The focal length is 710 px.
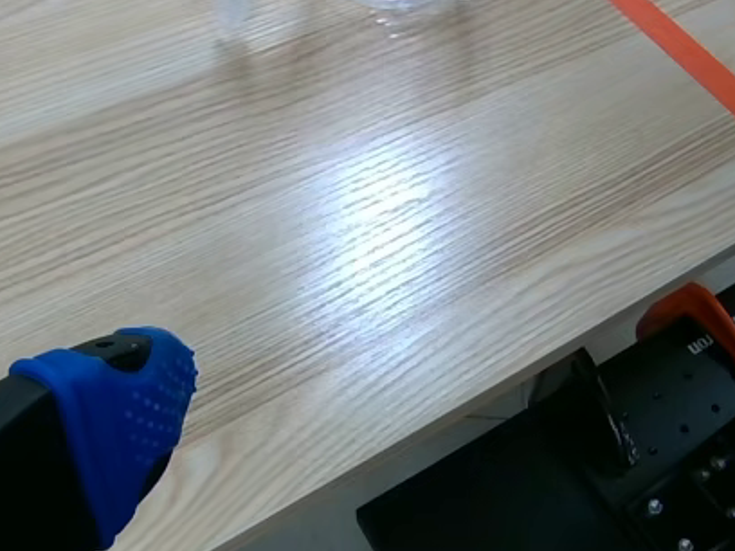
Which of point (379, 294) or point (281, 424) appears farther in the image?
point (379, 294)

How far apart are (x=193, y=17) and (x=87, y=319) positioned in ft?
0.561

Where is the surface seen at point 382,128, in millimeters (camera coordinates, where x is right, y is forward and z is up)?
(7, 325, 66)

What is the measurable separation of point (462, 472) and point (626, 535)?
0.377 feet

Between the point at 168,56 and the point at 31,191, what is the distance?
9.3cm

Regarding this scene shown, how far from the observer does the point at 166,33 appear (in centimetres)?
35.9

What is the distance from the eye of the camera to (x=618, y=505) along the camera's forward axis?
0.451 metres

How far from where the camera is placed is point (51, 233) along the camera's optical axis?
0.971 feet

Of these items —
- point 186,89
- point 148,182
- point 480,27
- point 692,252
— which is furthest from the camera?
point 480,27

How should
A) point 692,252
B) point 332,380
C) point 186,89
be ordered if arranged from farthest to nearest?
1. point 186,89
2. point 692,252
3. point 332,380

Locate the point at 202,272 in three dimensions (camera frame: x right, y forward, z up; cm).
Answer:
(-6.4, 28.5, 0.1)

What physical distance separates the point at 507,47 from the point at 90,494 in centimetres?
31.6

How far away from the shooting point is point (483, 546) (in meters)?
0.449

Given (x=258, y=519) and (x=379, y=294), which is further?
(x=379, y=294)

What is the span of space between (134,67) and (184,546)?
0.224 m

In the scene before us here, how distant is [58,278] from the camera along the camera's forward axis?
28.4cm

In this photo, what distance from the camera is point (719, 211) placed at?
301 millimetres

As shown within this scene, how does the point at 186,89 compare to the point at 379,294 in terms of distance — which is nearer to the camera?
the point at 379,294

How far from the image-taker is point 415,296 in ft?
0.915

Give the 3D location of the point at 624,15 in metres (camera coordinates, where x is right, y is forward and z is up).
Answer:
(0.133, 0.367, 0.135)

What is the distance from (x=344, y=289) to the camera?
0.922 feet

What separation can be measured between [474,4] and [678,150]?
5.11 inches

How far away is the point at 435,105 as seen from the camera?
33.3 centimetres
